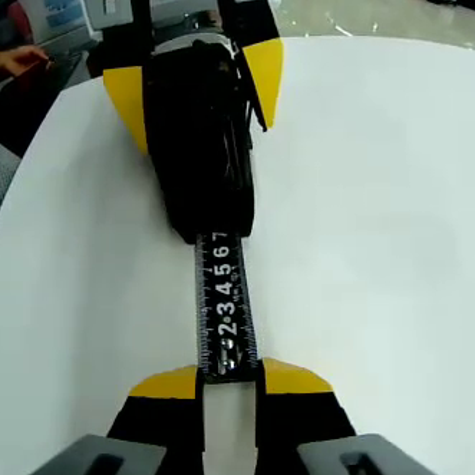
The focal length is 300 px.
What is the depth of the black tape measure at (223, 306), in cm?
13.2
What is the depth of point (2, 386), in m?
0.126
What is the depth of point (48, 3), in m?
0.527
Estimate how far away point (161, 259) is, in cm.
16.2
